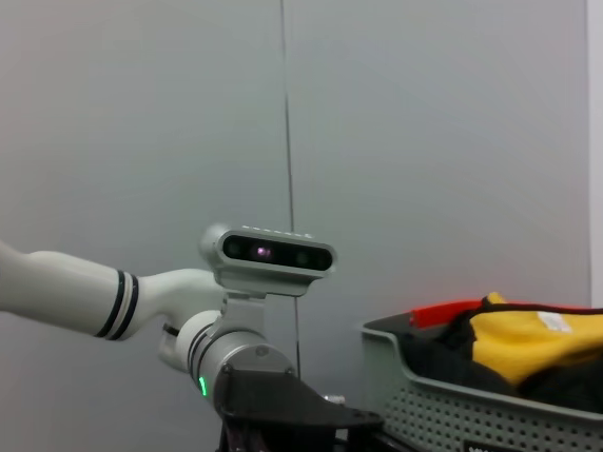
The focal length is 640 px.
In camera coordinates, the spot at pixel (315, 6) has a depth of 29.5 inches.
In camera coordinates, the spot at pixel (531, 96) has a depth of 32.5 inches.
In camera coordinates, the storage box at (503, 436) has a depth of 19.5 inches.
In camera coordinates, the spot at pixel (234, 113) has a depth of 29.0 inches.
